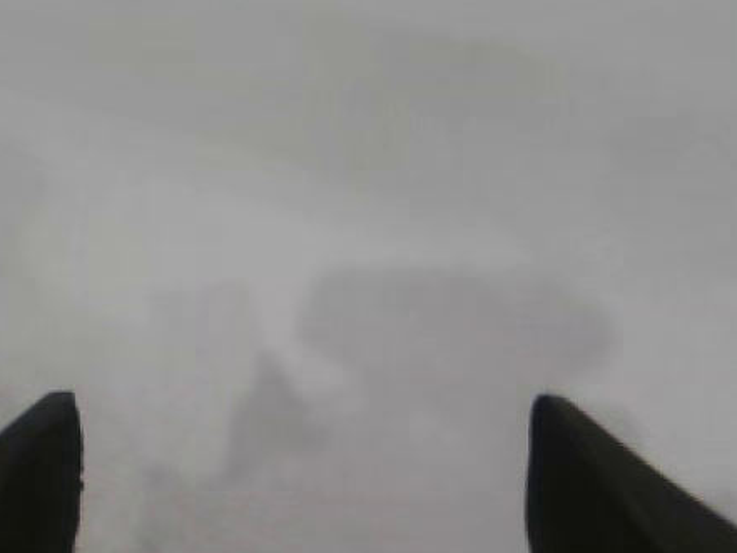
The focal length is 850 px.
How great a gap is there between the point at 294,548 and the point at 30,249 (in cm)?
13.9

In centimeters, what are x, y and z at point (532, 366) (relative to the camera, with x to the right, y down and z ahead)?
(5.2, 2.9, 27.9)

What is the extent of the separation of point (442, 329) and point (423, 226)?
3.6 centimetres

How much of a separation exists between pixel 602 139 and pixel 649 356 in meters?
0.073

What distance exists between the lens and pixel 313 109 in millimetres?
303

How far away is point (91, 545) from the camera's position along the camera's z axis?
0.280 m

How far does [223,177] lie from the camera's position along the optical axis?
0.988 ft

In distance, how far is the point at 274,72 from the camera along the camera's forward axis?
30.8 cm

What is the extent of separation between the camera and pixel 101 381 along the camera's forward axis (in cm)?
29.0

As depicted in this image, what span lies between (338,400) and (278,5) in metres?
0.146

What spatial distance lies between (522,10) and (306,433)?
165mm

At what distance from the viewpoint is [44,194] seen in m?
0.306

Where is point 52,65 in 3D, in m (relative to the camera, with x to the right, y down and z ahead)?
(-0.120, -0.080, 0.316)

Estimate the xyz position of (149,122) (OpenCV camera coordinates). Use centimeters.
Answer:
(-8.0, -5.6, 30.8)

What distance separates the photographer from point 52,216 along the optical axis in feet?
0.997

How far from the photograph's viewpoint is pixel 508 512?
272 mm

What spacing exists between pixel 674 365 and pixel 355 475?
105mm

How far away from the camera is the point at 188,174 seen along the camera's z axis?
0.992ft
